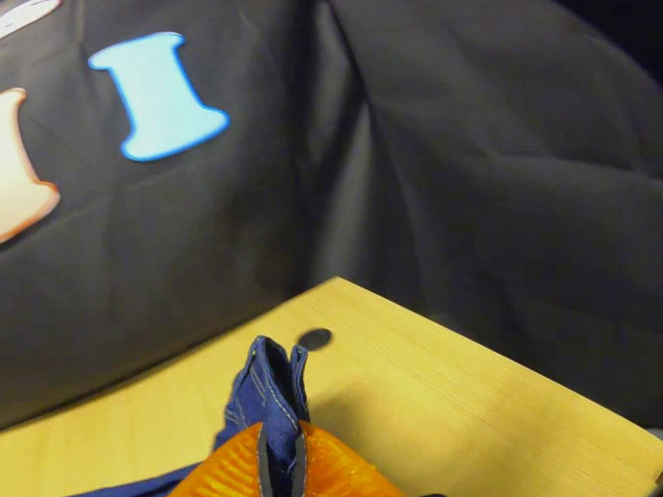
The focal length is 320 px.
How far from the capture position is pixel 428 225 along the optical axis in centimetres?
68.9

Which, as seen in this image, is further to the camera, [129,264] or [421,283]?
[421,283]

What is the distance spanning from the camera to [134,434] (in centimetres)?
27.3

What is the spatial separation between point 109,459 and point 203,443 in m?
0.153

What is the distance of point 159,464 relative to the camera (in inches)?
8.83

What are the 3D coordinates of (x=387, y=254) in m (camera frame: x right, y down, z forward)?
(0.127, 0.013, 0.692)

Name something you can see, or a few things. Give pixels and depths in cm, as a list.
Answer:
- black cloth wall [481,181]: 57.6 cm

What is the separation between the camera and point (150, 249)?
1.322 feet

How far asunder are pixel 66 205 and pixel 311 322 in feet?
1.419

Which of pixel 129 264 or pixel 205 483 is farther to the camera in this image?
pixel 129 264

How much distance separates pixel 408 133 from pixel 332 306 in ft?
1.466

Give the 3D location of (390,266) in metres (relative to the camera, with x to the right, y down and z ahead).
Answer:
(0.137, 0.045, 0.706)

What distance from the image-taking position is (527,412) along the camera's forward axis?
0.216m

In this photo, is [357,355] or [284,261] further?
[284,261]

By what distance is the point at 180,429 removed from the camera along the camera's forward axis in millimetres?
282

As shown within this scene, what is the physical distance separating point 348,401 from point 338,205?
406 mm

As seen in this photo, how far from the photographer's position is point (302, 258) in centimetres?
56.6

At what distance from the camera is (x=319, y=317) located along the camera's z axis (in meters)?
0.474
